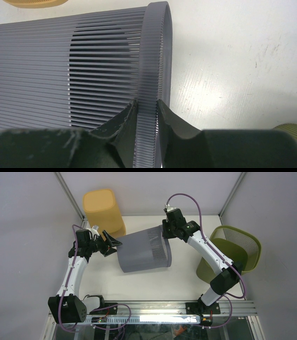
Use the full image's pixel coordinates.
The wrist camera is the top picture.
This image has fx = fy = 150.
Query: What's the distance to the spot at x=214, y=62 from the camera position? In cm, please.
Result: Approximately 35.3 cm.
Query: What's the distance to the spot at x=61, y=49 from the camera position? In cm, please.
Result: Approximately 17.3 cm.
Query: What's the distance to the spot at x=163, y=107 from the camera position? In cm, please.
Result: Approximately 11.7 cm.
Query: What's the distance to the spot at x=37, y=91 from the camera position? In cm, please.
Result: Approximately 17.9 cm.
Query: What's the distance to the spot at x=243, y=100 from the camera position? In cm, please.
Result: Approximately 35.3 cm.
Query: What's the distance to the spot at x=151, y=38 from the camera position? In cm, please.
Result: Approximately 14.6 cm.
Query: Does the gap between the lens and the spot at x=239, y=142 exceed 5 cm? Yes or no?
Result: No
